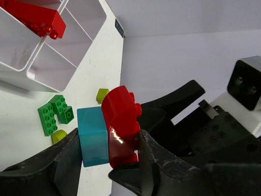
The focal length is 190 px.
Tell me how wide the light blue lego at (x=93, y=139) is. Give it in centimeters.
1.8 centimetres
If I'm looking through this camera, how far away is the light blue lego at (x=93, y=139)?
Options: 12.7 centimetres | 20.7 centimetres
12.7 centimetres
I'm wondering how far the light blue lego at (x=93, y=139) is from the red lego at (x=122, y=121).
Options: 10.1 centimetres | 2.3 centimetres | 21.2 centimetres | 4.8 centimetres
2.3 centimetres
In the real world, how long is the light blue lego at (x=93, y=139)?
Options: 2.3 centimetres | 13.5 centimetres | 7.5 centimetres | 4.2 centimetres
4.2 centimetres
